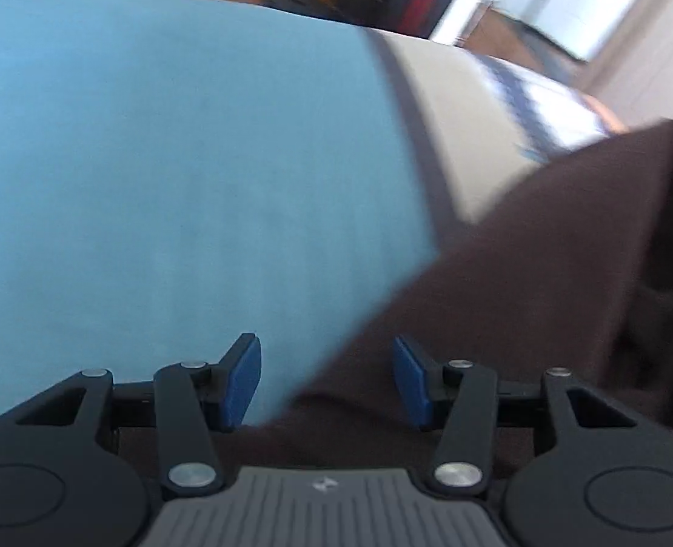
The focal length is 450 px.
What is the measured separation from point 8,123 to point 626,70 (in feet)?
6.497

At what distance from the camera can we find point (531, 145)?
16.70 inches

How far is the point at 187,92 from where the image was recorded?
29.4 centimetres

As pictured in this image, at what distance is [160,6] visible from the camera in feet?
1.141

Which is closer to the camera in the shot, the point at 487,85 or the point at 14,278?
the point at 14,278

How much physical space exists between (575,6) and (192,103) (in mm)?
2759

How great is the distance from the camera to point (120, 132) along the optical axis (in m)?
0.256

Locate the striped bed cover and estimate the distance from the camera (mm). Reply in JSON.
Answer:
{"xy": [74, 167], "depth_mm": 230}

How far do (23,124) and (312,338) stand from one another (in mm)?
231

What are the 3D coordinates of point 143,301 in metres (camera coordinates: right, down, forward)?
(-0.093, 0.015, 0.205)

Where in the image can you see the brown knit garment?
[529, 301]

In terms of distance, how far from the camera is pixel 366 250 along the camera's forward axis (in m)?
0.268

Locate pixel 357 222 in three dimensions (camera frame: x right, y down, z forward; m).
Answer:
(0.013, -0.031, 0.277)

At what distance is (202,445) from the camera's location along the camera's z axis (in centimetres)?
7.0

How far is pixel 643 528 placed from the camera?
47 mm

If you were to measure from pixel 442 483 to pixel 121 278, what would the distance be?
191 mm

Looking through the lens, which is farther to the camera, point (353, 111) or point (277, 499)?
point (353, 111)

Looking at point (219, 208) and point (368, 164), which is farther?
point (368, 164)

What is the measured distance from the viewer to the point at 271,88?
325mm
